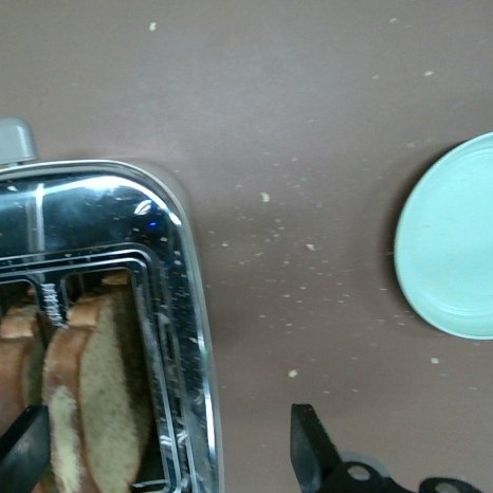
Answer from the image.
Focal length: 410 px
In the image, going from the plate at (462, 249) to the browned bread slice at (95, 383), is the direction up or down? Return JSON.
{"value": "down"}
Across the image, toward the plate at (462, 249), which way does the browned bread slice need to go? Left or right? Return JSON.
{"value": "right"}
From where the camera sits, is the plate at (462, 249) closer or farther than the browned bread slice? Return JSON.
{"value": "farther"}
